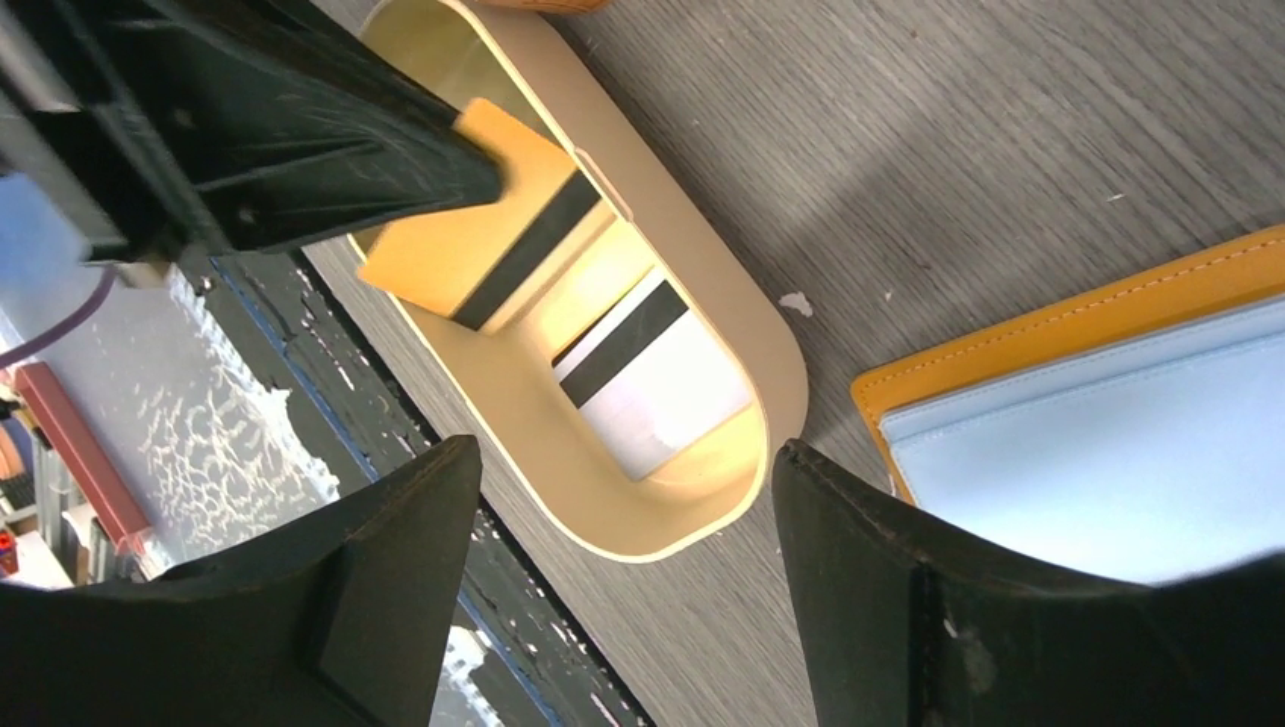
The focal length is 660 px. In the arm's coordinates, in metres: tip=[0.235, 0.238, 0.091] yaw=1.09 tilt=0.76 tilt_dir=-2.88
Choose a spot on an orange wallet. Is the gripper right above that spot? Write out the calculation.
Orange wallet: at (1229, 276)
Going straight down, the gripper lands at: (758, 357)
Error right in the image ≈ 0.109 m
Error up in the image ≈ 0.040 m
Image right, in the arm's axes = (cos(yaw), sin(yaw)) = (cos(1.09), sin(1.09)) = (0.462, 0.887)
Image up, in the arm's axes = (-sin(yaw), cos(yaw)) = (-0.887, 0.462)
Move = error right × image right + error up × image up = 0.109 × (0.462, 0.887) + 0.040 × (-0.887, 0.462) = (0.015, 0.115) m
Goal = tip + move = (0.235, 0.238) + (0.015, 0.115) = (0.250, 0.353) m
Length of the move = √(0.015² + 0.115²) = 0.116 m
Lined up (within 0.02 m)? 0.116 ≥ 0.02, so no
